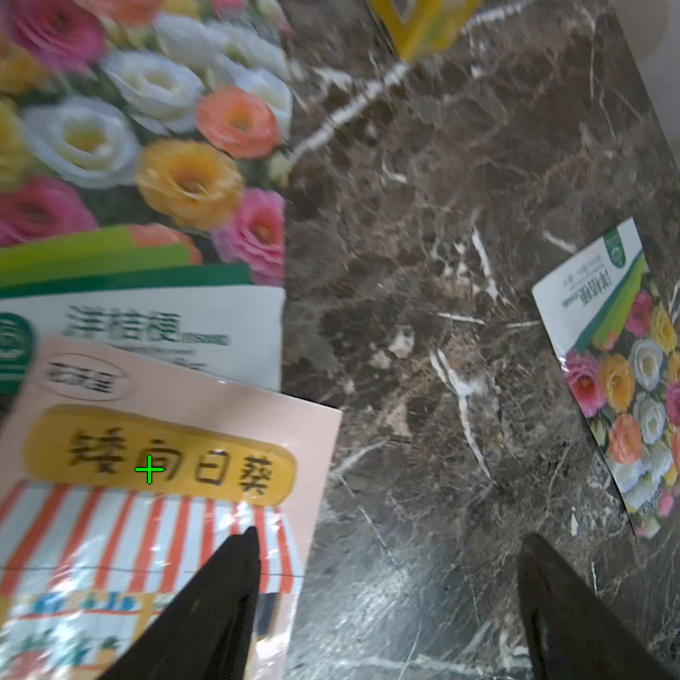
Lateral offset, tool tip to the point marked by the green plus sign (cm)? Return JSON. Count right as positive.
{"right_cm": -8.5}

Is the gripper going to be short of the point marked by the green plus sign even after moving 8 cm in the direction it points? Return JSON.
{"answer": false}

